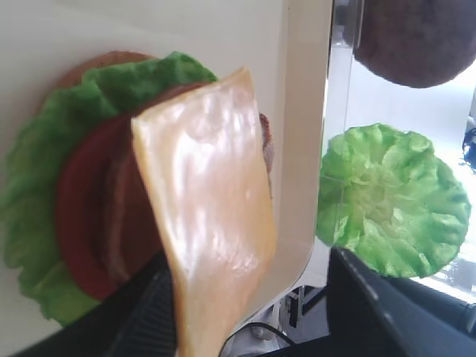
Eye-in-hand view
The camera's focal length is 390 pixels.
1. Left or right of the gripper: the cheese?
Left
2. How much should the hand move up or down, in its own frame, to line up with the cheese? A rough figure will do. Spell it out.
Up: four centimetres
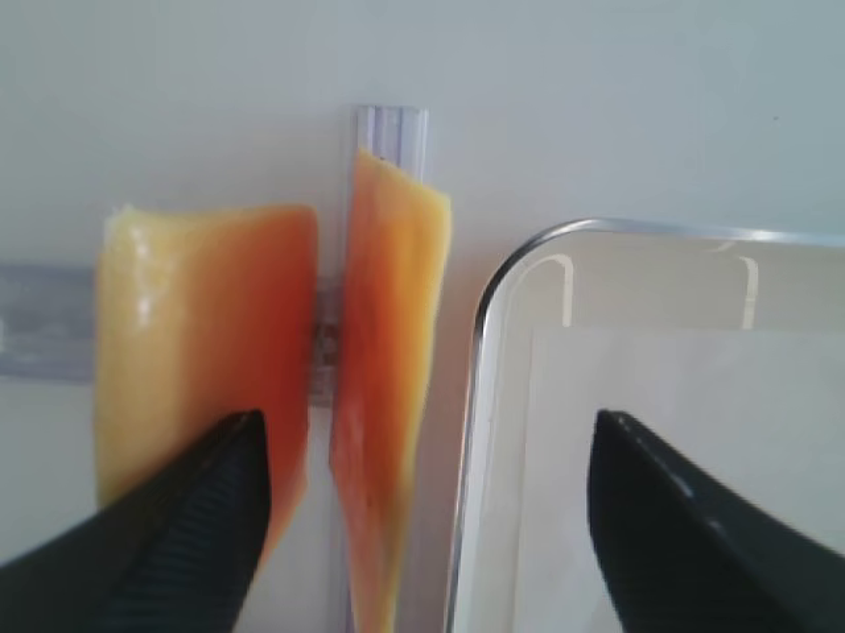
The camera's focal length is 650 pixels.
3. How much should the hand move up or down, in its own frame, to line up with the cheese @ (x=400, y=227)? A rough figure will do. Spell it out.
Up: four centimetres
